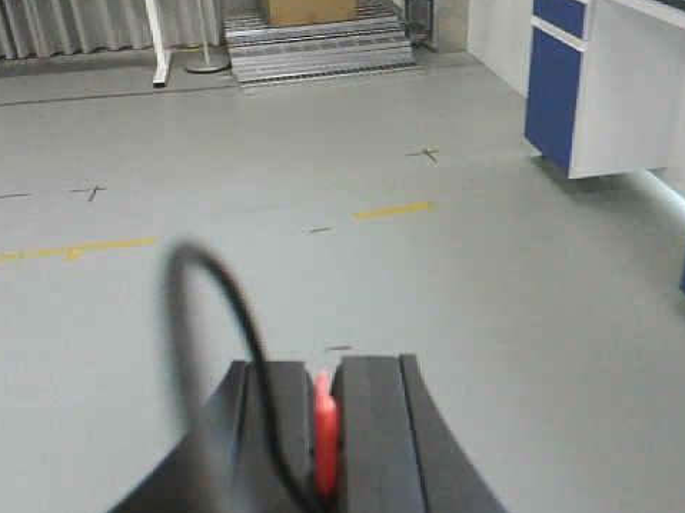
the camera and the bright red plastic spoon near x=325, y=432 less than 0.2 ft apart? Answer in JSON.
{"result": false}

Guess how far the point at x=139, y=179 is from the lens. [feet] Answer in JSON.
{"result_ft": 8.6}

Who is nearer to the camera, the point at x=478, y=445 or the point at x=627, y=80? Answer in JSON.
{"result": "point at x=478, y=445"}

What is the depth value of the point at x=526, y=360 in feet? Answer in JSON.
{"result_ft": 5.5}

Determine the distance from the point at x=139, y=179 to the point at x=581, y=183. [feet] Answer in JSON.
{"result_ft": 5.2}

